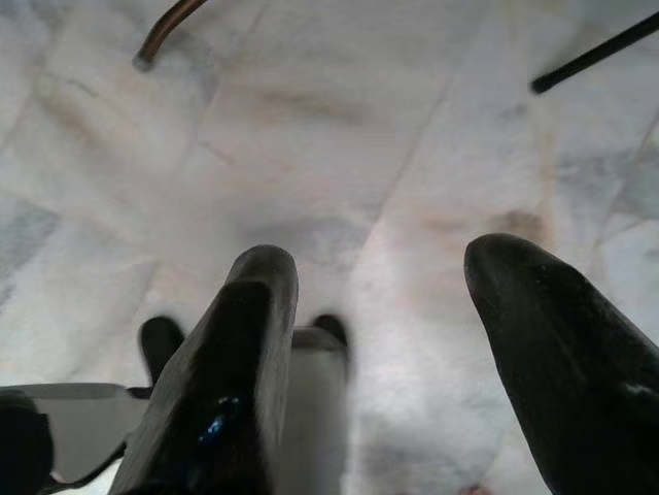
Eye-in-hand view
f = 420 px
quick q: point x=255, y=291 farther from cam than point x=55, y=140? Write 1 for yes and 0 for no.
0
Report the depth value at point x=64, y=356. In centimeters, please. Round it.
Approximately 62 cm.
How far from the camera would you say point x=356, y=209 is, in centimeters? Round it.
Approximately 64 cm.
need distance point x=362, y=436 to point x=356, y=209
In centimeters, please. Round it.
Approximately 34 cm.
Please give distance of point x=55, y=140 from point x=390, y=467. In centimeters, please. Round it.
Approximately 73 cm.
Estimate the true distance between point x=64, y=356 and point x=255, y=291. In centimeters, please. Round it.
Approximately 70 cm.
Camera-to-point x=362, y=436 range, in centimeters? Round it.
Approximately 61 cm.
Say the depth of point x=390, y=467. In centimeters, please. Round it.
Approximately 61 cm.
